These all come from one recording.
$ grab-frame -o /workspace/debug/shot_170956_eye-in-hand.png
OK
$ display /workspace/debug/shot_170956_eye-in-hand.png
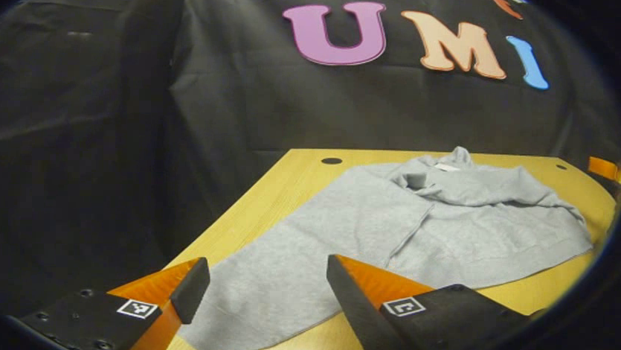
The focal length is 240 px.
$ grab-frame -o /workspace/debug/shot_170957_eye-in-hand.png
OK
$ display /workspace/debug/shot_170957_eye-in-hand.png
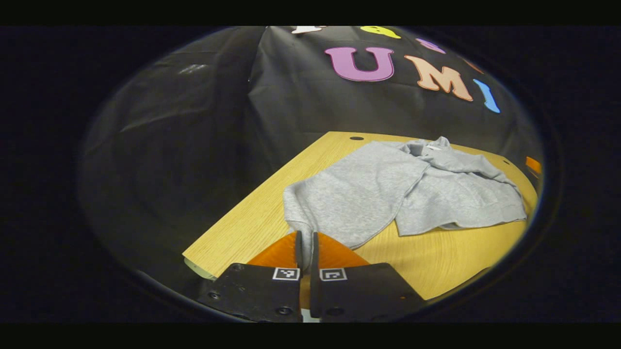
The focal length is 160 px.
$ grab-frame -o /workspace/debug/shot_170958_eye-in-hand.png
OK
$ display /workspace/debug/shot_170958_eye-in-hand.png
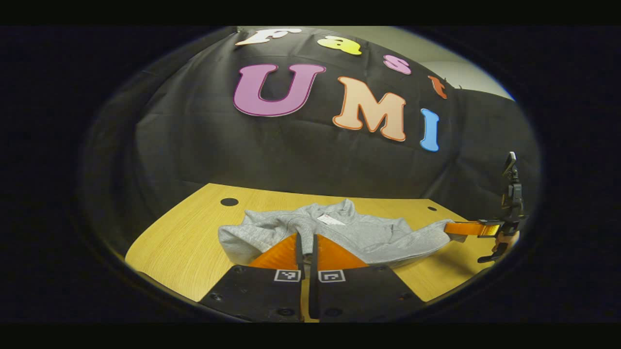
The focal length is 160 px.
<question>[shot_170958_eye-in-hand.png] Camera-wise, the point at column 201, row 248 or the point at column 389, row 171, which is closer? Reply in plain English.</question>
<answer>The point at column 201, row 248 is closer to the camera.</answer>
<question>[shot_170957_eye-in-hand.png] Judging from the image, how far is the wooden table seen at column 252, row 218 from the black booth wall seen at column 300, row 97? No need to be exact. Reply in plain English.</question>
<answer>Looks like 65 centimetres.</answer>
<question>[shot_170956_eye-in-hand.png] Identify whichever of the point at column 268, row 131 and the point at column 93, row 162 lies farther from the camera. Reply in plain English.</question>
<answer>The point at column 268, row 131 is the farther one.</answer>
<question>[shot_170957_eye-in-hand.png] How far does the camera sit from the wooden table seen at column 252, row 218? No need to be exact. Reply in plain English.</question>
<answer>22 centimetres.</answer>
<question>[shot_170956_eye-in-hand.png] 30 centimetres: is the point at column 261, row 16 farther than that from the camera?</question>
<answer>Yes.</answer>
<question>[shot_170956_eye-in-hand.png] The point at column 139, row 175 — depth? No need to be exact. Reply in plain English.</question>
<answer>54 centimetres.</answer>
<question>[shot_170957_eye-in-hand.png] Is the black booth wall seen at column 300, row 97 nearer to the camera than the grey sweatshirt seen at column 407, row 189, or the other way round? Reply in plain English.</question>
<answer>The grey sweatshirt is in front.</answer>
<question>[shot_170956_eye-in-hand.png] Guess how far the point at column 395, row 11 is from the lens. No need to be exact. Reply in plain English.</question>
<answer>Around 51 centimetres.</answer>
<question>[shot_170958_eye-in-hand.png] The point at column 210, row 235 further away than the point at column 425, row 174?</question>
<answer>No.</answer>
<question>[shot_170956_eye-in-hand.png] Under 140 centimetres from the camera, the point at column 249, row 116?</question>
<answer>Yes.</answer>
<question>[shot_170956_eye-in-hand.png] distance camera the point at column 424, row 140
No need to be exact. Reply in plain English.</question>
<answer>Maybe 69 centimetres.</answer>
